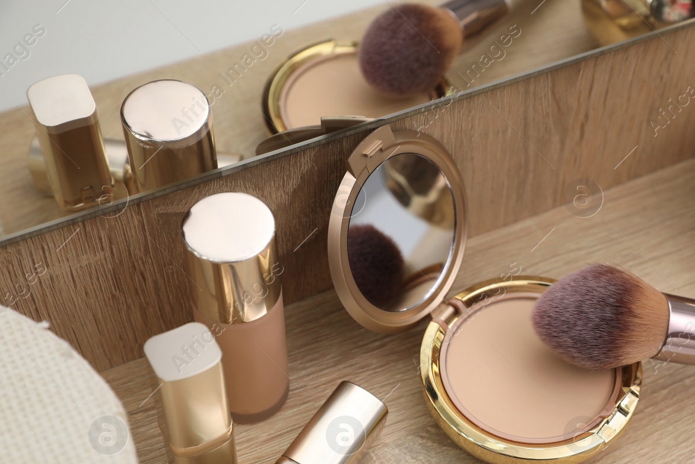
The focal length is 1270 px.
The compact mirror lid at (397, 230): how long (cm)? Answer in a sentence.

The length of the compact mirror lid at (397, 230) is about 7.2 centimeters.

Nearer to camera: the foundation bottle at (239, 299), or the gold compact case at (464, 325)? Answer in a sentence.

Of the two, the foundation bottle at (239, 299) and the gold compact case at (464, 325), the one nearest the camera is the foundation bottle.

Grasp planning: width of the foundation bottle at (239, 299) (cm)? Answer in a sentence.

Side to side, the width of the foundation bottle at (239, 299) is about 2.8 centimeters.

